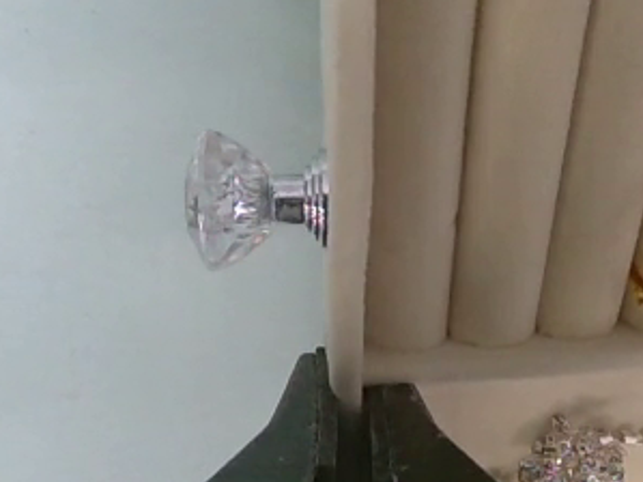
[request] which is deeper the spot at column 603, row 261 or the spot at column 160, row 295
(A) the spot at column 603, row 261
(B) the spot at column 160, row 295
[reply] (B) the spot at column 160, row 295
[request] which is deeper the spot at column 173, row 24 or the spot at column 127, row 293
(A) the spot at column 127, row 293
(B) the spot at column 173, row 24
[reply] (A) the spot at column 127, row 293
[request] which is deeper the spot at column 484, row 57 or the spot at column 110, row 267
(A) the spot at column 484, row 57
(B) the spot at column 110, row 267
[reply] (B) the spot at column 110, row 267
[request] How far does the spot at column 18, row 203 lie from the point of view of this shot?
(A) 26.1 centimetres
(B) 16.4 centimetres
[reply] (B) 16.4 centimetres
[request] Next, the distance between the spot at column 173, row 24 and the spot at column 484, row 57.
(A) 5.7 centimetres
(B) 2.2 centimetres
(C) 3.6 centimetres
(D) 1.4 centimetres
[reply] (A) 5.7 centimetres
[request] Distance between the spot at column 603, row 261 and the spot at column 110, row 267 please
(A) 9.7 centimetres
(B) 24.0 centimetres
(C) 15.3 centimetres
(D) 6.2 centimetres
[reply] (A) 9.7 centimetres
